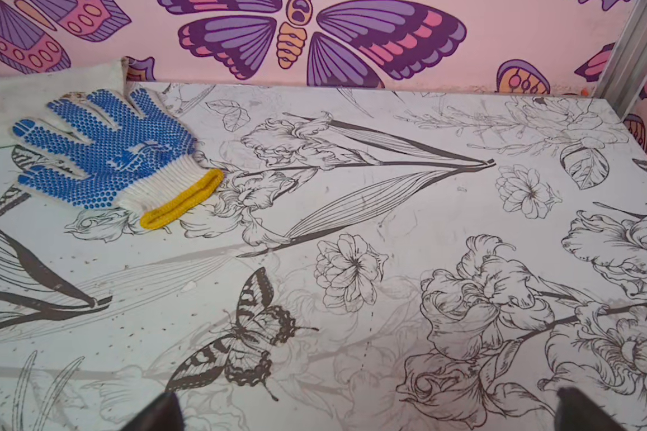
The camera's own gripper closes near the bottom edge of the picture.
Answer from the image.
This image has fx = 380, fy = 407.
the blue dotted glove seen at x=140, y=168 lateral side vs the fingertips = left
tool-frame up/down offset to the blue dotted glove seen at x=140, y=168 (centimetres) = down: 4.4
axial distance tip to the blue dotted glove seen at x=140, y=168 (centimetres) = 25.7
